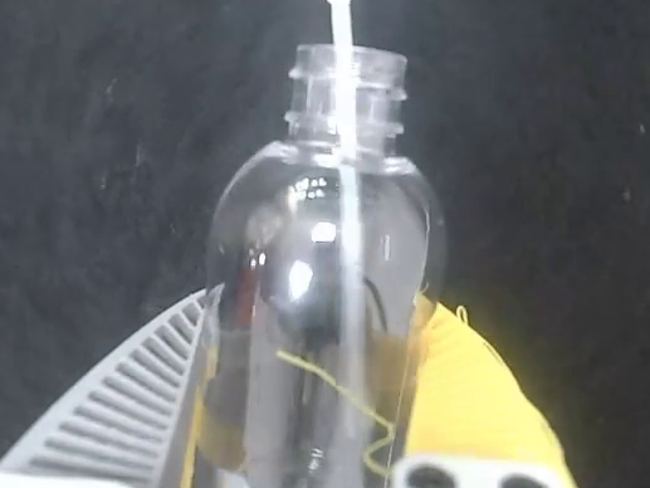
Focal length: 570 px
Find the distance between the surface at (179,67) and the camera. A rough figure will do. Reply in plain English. That's 0.11 metres.
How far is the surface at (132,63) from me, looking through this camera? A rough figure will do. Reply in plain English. Around 0.11 metres.
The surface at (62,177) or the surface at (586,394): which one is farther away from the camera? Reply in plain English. The surface at (586,394).
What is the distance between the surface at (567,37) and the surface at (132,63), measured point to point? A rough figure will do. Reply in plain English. That's roughly 0.08 metres.
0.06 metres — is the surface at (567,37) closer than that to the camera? no
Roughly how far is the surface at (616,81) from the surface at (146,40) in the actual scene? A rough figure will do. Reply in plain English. Roughly 0.09 metres in a straight line.
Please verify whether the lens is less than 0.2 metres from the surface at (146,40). yes
